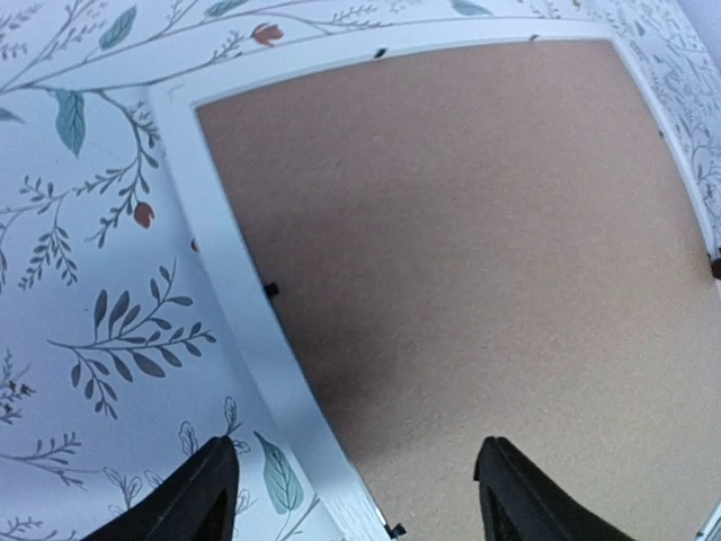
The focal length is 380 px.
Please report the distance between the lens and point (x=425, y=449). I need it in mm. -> ~143 mm
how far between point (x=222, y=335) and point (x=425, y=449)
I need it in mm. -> ~92 mm
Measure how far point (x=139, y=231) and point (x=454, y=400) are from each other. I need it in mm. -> ~143 mm
